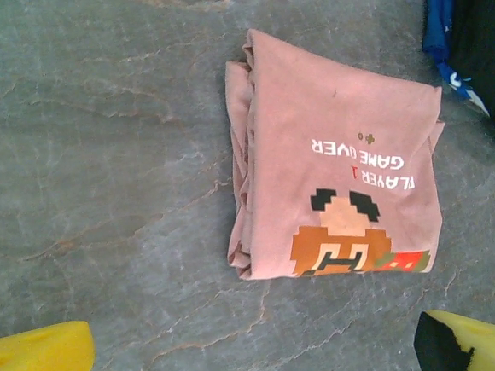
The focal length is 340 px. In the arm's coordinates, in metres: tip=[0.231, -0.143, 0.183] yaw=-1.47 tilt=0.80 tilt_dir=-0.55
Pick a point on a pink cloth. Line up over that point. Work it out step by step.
Pink cloth: at (334, 140)
Where the gripper would land: (128, 287)
Offset right in the picture ≈ 0.174 m
Offset up in the picture ≈ 0.128 m
Picture right, in the arm's axes = (cos(yaw), sin(yaw)) = (cos(-1.47), sin(-1.47)) = (0.101, -0.995)
Picture up, in the arm's axes = (-sin(yaw), cos(yaw)) = (0.995, 0.101)
Move = offset right · picture right + offset up · picture up = 0.174 · (0.101, -0.995) + 0.128 · (0.995, 0.101) = (0.145, -0.160) m
New position = tip + move = (0.231, -0.143) + (0.145, -0.160) = (0.376, -0.303) m
Distance to move = √(0.145² + (-0.160)²) = 0.216 m
Lined up before moving (within 0.02 m)? 0.216 ≥ 0.02, so no
